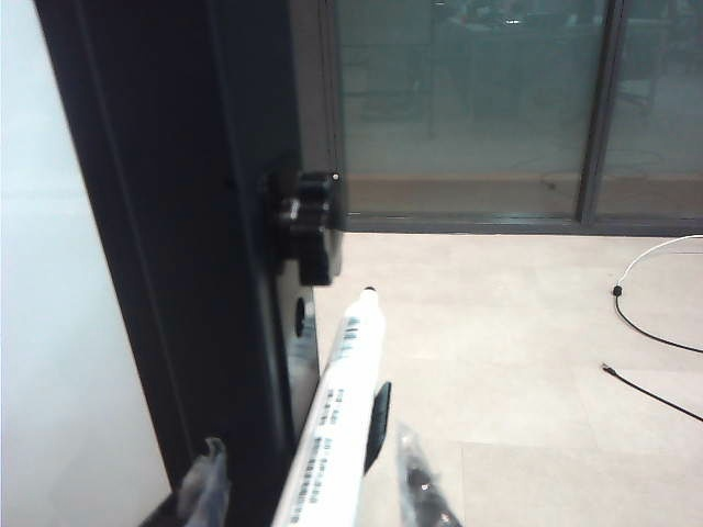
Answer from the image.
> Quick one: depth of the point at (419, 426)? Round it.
1.2 meters.
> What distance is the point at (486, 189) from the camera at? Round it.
2.2 meters.
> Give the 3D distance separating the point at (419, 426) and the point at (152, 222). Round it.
1.2 meters.
